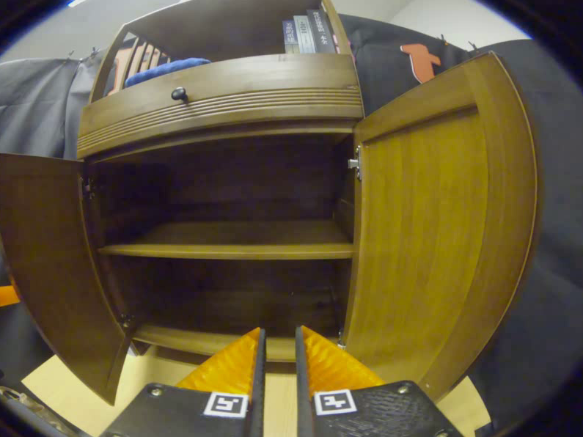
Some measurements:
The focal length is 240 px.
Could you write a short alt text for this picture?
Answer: A gripper with orange fingers faces a wooden cabinet with its two doors open and its shelves empty.
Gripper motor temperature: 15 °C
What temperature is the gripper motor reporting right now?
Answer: 15 °C
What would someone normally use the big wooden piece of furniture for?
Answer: Storing things
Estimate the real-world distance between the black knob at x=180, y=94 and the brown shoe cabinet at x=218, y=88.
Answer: 6.2 cm
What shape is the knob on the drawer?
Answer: Round
